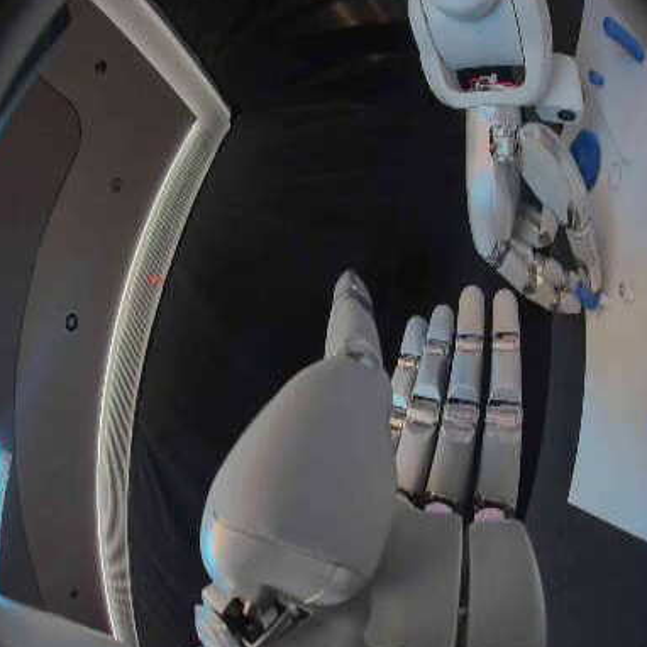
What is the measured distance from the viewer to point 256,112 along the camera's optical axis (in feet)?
4.352

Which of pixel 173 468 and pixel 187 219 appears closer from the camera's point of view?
pixel 173 468

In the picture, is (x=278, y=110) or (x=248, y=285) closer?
(x=248, y=285)

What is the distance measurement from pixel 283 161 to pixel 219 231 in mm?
408

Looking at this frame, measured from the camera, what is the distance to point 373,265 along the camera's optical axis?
693 mm

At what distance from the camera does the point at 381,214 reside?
73.4cm

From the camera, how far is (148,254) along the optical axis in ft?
3.784

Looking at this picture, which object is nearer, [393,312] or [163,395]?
[393,312]

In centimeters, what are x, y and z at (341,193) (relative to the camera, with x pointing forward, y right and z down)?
(82.3, 6.2, -39.2)

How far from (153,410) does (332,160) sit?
48.99 inches

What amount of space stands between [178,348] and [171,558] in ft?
2.544

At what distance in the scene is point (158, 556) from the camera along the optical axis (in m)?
0.695

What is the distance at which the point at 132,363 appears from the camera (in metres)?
1.067

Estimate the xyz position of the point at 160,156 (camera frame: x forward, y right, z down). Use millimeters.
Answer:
(1181, -1080, -906)

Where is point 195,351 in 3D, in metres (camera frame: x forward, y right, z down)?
(0.895, -0.544, 0.084)

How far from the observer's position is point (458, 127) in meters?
0.734

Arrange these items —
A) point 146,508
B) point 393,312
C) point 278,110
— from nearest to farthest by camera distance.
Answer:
point 393,312
point 146,508
point 278,110

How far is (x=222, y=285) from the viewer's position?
3.044 feet

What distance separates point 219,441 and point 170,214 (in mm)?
1184

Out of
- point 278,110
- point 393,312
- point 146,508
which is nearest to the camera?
point 393,312

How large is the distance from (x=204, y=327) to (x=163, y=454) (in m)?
0.508

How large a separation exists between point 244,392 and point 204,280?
517 millimetres

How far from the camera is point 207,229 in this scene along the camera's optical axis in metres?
1.108
